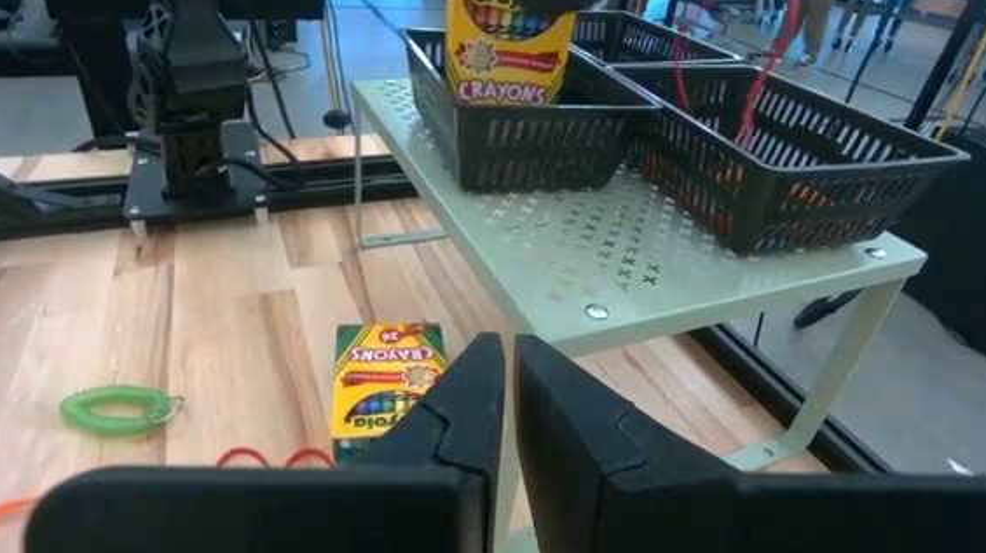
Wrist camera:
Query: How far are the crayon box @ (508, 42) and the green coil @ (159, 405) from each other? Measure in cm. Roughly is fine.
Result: roughly 31cm
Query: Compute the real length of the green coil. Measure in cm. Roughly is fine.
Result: roughly 7cm
